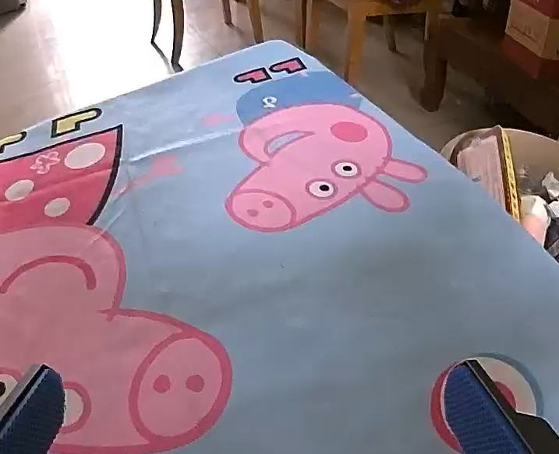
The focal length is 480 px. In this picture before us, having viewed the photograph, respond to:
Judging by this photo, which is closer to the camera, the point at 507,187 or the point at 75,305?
the point at 75,305

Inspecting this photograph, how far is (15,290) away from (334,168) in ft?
0.891

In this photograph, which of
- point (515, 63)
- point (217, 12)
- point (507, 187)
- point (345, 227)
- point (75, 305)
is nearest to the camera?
point (75, 305)

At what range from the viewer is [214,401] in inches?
10.18

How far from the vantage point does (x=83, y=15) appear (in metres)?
2.956

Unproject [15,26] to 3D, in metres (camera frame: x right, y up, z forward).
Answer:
(-1.957, 1.531, 2.993)

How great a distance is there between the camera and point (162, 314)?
0.985 feet

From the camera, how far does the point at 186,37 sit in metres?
2.443

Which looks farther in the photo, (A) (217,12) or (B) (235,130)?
(A) (217,12)

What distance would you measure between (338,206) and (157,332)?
0.544 feet

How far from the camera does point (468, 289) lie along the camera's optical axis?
309 mm

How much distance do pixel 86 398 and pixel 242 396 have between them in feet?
0.311

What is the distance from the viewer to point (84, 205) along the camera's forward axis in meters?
0.378

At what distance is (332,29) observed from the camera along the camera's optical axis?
2370 millimetres

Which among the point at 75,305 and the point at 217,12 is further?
the point at 217,12

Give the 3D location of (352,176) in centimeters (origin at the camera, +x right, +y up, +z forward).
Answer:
(6.0, 4.2, 39.3)

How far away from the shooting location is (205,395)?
0.261 meters

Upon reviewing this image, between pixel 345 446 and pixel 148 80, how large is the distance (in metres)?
2.132

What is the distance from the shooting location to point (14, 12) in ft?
10.793

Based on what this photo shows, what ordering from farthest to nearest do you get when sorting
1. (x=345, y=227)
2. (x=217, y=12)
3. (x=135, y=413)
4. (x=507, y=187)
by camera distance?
(x=217, y=12)
(x=507, y=187)
(x=345, y=227)
(x=135, y=413)

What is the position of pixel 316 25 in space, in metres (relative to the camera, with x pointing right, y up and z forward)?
(0.174, 0.917, 2.045)

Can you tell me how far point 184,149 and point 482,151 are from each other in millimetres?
295

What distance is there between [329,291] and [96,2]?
3.619 metres
